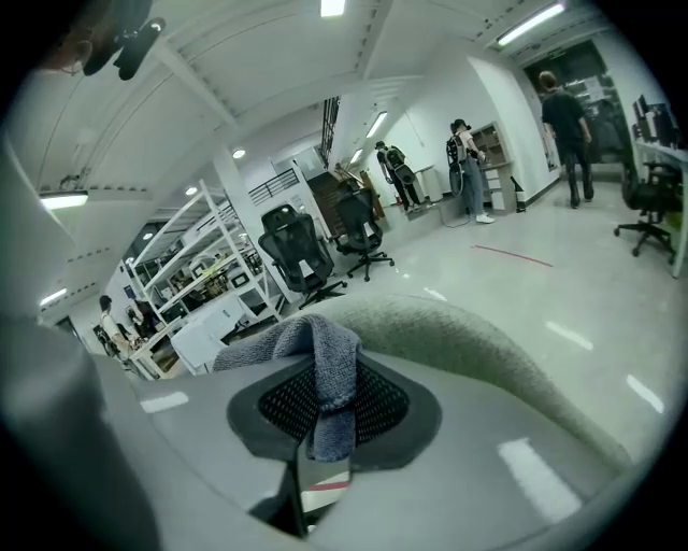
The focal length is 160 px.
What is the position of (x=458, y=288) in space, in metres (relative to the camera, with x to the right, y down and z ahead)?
(0.905, 0.131, 1.098)

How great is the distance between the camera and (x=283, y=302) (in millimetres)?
2324

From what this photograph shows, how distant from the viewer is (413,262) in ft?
5.935

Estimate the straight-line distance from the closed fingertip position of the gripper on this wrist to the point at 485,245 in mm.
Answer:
1963

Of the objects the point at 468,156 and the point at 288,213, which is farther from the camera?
the point at 468,156

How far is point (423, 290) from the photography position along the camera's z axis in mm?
1312

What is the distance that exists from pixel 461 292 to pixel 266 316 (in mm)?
2061

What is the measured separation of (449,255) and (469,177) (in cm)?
135.8

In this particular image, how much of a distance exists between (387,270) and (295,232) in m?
1.146

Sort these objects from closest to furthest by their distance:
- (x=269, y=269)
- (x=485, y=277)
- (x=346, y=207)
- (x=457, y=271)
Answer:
1. (x=485, y=277)
2. (x=457, y=271)
3. (x=346, y=207)
4. (x=269, y=269)

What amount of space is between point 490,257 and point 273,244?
1950 mm

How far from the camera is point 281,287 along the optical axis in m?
2.309

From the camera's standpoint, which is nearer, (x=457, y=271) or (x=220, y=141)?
(x=457, y=271)

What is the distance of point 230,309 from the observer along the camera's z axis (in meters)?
1.441

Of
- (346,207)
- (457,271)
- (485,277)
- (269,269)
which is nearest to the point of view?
(485,277)

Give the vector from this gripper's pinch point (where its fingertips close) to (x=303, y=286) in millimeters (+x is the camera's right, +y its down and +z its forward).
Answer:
(-344, 85, 1383)

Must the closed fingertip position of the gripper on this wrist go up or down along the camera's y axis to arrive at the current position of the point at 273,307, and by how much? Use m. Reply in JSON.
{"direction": "down", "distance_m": 0.391}

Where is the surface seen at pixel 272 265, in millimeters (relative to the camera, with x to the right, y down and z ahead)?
(-744, -72, 1683)

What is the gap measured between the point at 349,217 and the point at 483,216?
1.867 metres

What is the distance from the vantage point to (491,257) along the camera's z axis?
1158mm

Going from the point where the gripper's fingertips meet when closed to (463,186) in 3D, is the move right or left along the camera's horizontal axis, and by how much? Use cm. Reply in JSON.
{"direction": "right", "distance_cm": 182.0}

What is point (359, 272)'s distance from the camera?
2.230 m

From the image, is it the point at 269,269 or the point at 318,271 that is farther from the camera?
the point at 269,269

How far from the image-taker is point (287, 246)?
1.386m

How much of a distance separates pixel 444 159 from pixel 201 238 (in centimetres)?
409.3

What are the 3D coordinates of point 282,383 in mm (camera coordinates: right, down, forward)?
(-30, 58, 72)

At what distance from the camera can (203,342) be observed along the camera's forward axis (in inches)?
42.32
